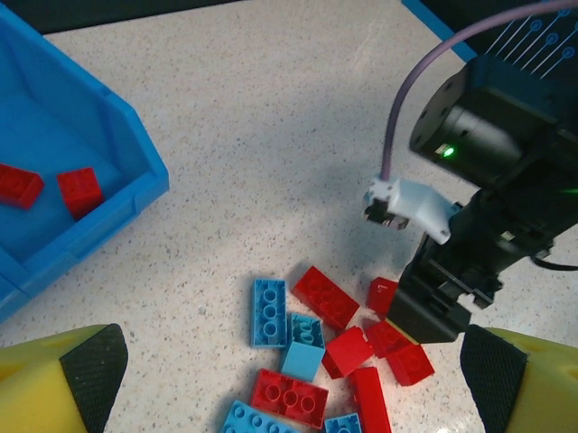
how far is the light blue brick at (246, 420) in front of gripper along the direction its pointing
Report lengths in m.
about 0.112 m

lateral offset of the light blue brick at (246, 420) from the gripper fingers? Report lengths in m.
0.039 m to the left

